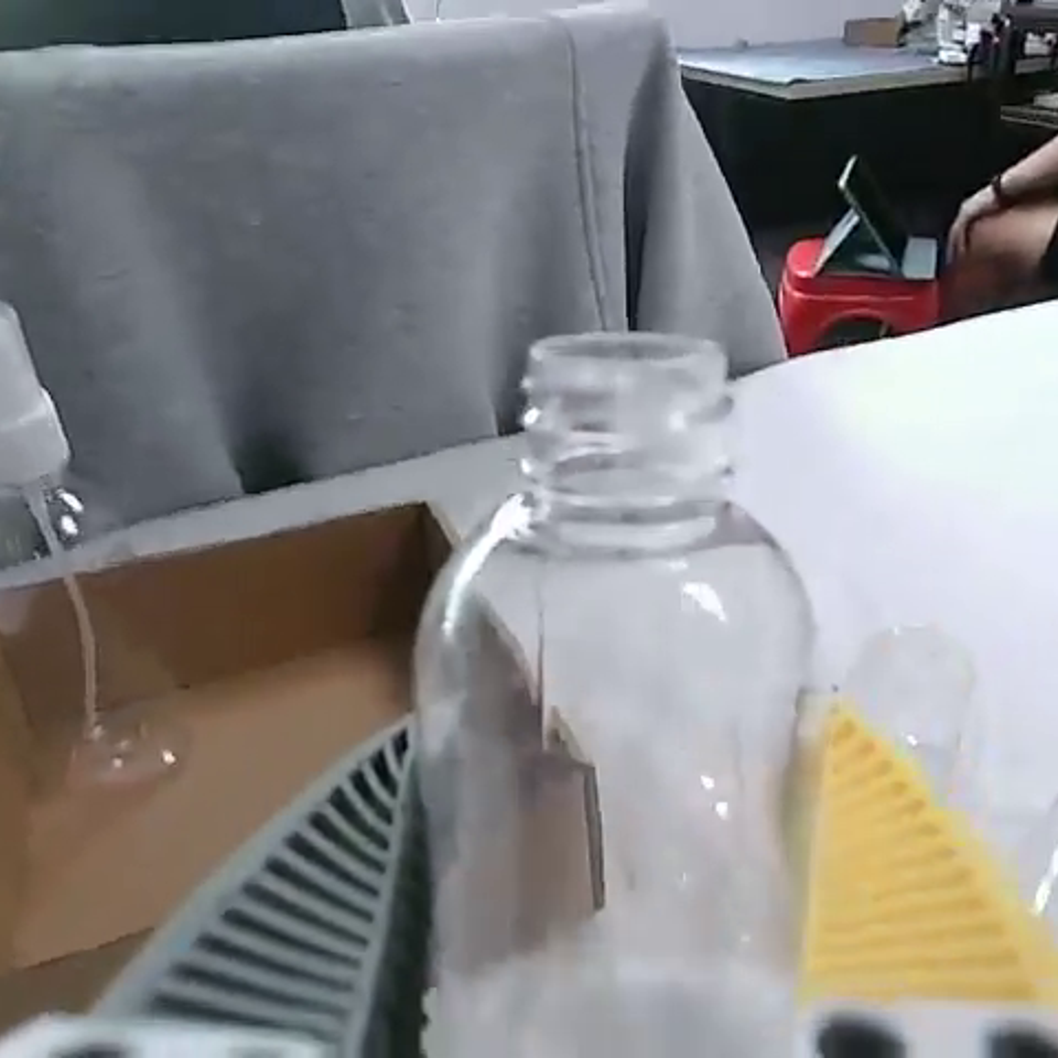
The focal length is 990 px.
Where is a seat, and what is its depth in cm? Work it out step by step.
Pixel: (314, 241)
Edge pixels: (215, 45), (328, 475)
Size in the image = sqrt((328 - 215)**2 + (475 - 45)**2) = 445 px
Actual size ~ 19.2 cm
Depth = focal length * actual size / size in the image = 990 * 19.2 / 445 = 42.7 cm
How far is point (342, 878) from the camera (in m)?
0.090
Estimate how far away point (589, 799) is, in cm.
8.6
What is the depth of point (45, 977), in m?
0.209
